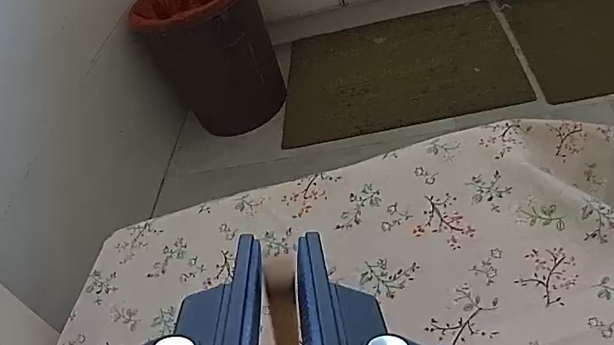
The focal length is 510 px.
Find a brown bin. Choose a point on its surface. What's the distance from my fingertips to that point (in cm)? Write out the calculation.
Where the fingertips would meet: at (281, 268), depth ≈ 12.9 cm
Brown bin: at (200, 22), depth ≈ 86.7 cm
Forward = object depth − fingertip depth = 86.7 − 12.9 = 73.8 cm
Right of the fingertips ≈ -13.5 cm
Down from the fingertips ≈ -21.8 cm
Straight-line distance = √(forward² + right² + down²) = √(73.8² + (-13.5)² + (-21.8)²) = 78.1 cm
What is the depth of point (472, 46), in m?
1.009
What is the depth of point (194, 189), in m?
0.976
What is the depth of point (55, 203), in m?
0.706
